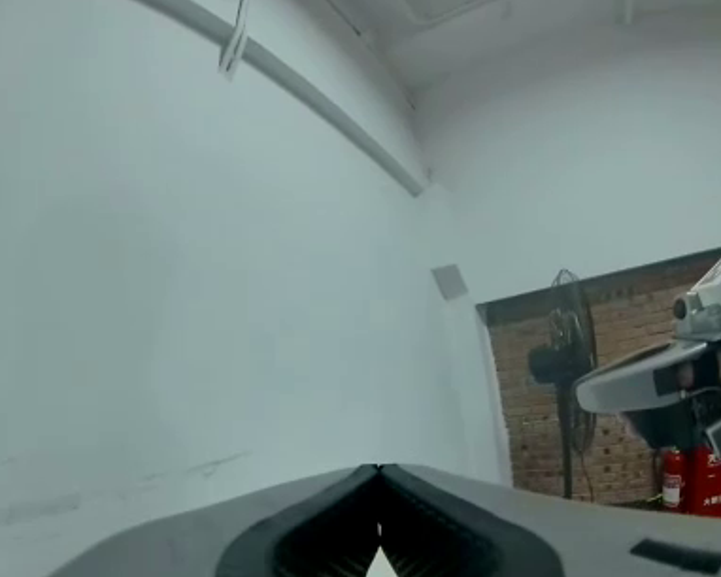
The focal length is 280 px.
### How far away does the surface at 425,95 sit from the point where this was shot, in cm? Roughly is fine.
199 cm

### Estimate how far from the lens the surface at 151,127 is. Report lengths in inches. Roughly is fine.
19 in

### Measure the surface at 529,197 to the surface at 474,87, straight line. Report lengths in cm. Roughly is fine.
99 cm

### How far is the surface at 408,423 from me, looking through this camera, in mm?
957 mm

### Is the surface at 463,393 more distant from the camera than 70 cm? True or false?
true

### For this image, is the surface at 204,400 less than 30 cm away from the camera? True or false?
false

